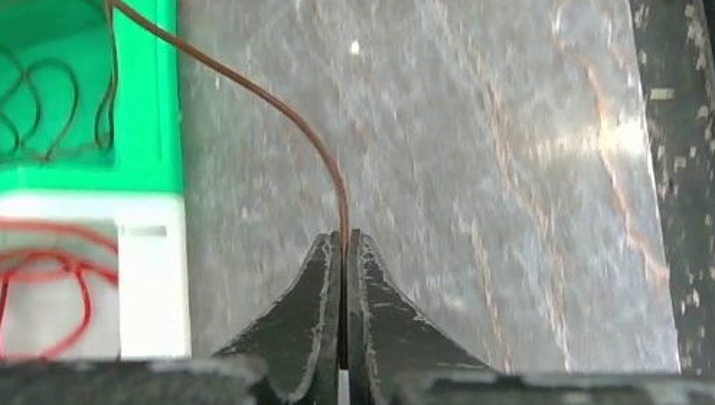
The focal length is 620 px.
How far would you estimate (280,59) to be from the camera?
30.8cm

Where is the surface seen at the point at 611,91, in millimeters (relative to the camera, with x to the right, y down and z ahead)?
(109, -48, 263)

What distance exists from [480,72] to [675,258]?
0.112 m

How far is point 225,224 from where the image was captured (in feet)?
0.988

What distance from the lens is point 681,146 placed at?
254 millimetres

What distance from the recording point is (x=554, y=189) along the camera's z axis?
0.263m

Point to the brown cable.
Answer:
(211,64)

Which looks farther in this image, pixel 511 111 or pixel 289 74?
pixel 289 74

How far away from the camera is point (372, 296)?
10.4cm

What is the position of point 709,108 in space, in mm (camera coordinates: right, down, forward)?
(145, -39, 253)

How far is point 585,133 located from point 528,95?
0.029 m

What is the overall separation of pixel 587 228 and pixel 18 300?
28.2 centimetres

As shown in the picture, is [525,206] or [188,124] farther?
[188,124]

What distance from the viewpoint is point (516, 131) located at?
0.889 feet

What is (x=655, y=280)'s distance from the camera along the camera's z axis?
24.8 cm

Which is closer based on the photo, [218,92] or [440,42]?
[440,42]

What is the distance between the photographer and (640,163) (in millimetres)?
255

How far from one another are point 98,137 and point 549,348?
24.2 centimetres
